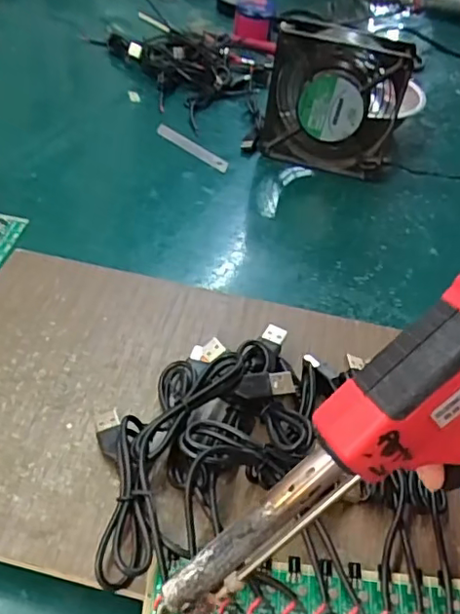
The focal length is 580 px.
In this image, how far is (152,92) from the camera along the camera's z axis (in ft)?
2.17

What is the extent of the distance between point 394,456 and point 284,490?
4.2 cm

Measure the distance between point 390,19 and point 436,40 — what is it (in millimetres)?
106

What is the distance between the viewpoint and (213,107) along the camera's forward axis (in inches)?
25.36

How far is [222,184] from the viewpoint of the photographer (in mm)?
536

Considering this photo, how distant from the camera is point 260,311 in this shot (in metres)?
0.38

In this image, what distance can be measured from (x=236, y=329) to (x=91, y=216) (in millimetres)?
193

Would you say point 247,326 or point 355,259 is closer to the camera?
point 247,326

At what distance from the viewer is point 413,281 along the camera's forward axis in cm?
47.4

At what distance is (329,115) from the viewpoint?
21.43 inches

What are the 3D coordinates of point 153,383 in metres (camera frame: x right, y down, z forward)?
(-0.044, 0.044, 0.327)

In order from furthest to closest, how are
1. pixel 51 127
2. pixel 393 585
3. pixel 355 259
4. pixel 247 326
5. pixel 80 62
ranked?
pixel 80 62, pixel 51 127, pixel 355 259, pixel 247 326, pixel 393 585

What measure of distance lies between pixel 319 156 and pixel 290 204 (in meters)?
0.06

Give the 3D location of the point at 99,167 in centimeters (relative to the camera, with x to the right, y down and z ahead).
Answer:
(-12.0, -12.9, 53.6)

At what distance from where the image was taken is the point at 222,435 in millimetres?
285

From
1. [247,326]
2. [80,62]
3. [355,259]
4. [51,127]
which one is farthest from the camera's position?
[80,62]

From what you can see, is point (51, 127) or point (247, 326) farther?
point (51, 127)

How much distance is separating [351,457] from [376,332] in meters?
0.19

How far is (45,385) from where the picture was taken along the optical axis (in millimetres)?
319

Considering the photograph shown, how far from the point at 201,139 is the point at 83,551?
0.44m

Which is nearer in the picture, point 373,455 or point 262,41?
point 373,455

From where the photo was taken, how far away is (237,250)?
47.0 cm

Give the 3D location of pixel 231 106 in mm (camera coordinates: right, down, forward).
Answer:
(1, -225, 660)
